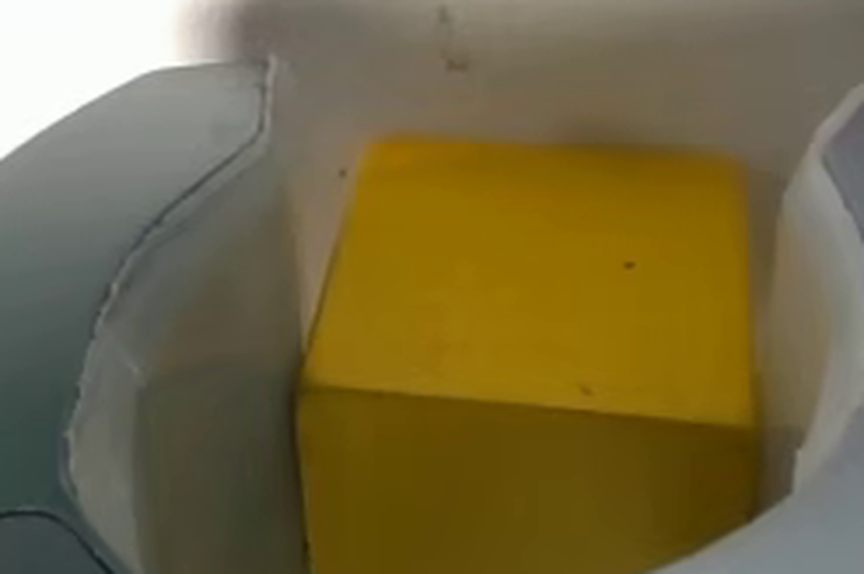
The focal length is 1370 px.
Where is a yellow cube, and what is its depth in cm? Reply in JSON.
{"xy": [529, 407], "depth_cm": 11.5}
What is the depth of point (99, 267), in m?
0.094
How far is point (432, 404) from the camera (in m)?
0.117
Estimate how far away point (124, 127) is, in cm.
11.0
